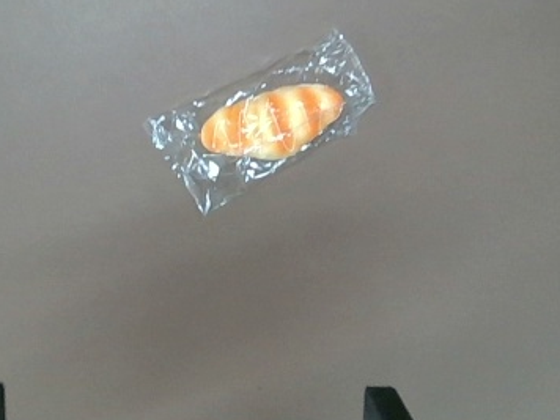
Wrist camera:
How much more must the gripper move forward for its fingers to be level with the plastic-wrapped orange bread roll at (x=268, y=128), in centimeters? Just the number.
40.9
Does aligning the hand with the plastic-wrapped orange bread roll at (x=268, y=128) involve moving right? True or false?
True.
